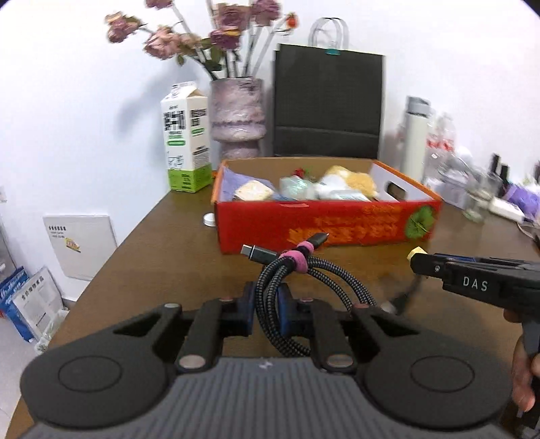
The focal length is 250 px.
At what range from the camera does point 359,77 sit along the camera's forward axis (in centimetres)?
47.0

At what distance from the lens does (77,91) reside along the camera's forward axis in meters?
0.564

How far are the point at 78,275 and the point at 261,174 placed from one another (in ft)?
3.359

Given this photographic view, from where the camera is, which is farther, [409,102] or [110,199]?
[110,199]

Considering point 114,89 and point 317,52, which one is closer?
point 317,52

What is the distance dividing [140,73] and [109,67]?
5.06 inches

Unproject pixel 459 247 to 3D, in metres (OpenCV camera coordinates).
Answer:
(0.312, 0.034, 0.321)

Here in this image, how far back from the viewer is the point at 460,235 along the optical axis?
35.8 cm

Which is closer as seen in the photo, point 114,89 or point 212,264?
point 212,264

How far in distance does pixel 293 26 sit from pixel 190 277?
0.441 m

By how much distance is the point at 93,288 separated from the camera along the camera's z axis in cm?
24.3

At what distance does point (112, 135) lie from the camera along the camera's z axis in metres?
0.646

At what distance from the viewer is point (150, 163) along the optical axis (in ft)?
2.268

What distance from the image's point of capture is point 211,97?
515 mm

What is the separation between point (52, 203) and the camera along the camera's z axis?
0.757 metres

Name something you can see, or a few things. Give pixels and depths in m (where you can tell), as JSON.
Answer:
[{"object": "milk carton", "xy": [184, 138], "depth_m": 0.460}, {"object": "red cardboard box", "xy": [324, 221], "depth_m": 0.300}, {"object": "coiled braided cable", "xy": [297, 287]}]

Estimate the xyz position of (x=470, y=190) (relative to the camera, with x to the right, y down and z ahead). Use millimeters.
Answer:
(431, -75, 401)

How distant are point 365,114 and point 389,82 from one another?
0.627 ft
